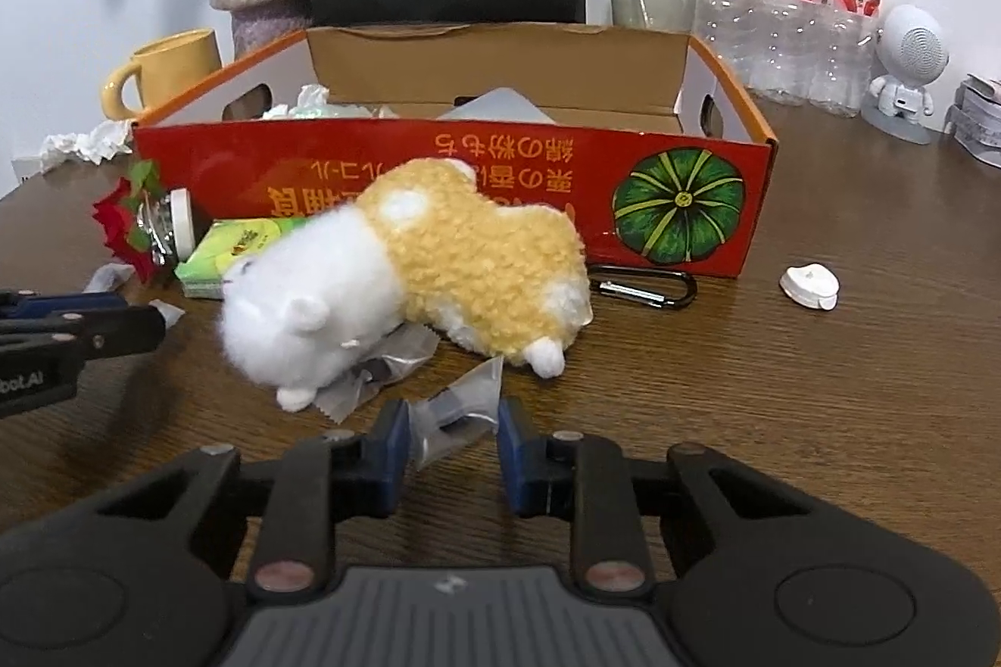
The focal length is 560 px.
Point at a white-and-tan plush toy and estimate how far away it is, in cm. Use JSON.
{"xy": [423, 249], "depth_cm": 19.8}
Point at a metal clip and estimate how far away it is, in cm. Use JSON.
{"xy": [617, 291], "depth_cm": 24.1}
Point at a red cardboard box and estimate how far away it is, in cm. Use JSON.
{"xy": [659, 154], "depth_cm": 21.8}
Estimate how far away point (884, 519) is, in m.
0.14
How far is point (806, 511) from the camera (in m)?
0.06
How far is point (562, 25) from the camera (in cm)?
39.9
